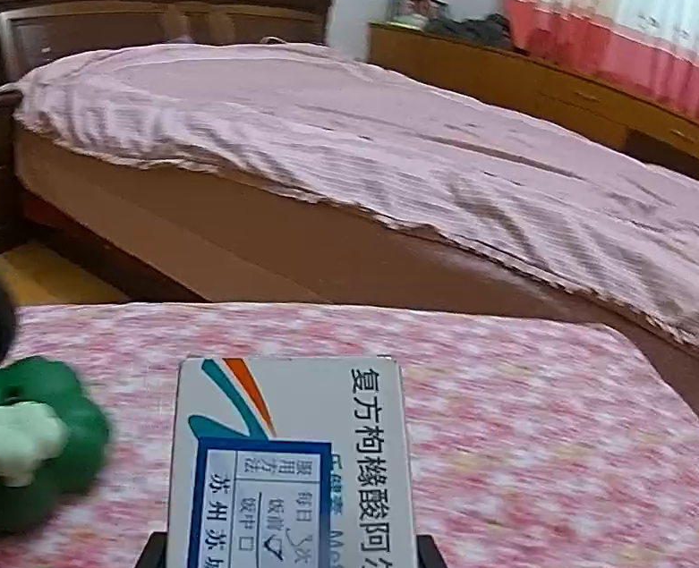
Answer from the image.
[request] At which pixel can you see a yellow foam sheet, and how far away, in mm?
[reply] no yellow foam sheet in this image
[request] Estimate how far the white medicine box at (293, 530) lies from pixel (294, 28) in the physical scene.
[reply] 2921 mm
[request] At which pixel can you see a pink cover, and how far away, in mm?
[reply] (396, 173), 955 mm
[request] camera distance: the pink floral table at (575, 486) less than pixel (294, 97)? (Y/N)
[reply] Y
